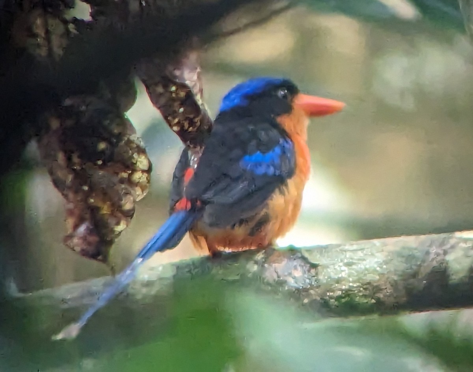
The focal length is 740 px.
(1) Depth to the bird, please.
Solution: 491 mm
